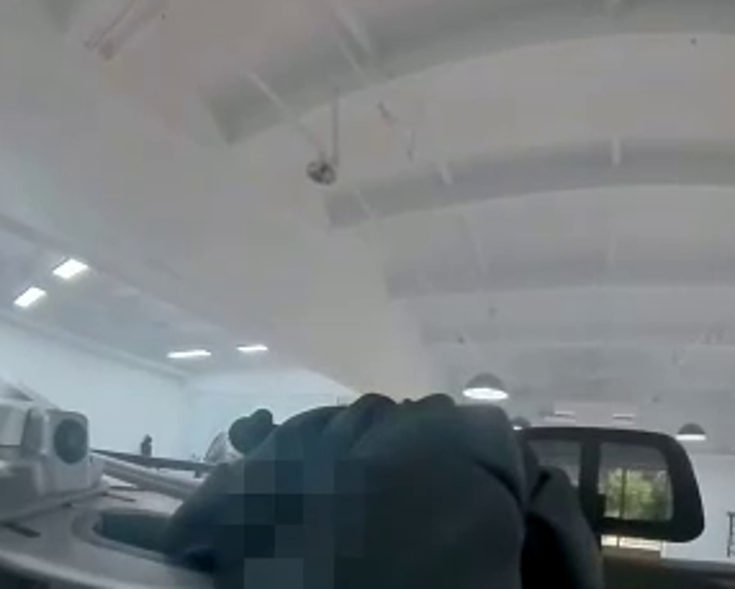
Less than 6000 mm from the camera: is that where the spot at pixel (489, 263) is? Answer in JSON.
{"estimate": true}

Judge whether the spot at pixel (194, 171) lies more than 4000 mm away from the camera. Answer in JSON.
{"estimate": false}

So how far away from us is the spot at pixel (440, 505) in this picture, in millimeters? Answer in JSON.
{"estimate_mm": 67}

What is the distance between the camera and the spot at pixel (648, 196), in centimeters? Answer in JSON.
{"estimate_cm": 313.7}

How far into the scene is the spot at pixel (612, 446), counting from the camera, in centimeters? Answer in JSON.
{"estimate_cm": 53.5}

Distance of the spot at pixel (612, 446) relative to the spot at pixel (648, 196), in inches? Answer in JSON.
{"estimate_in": 139.6}

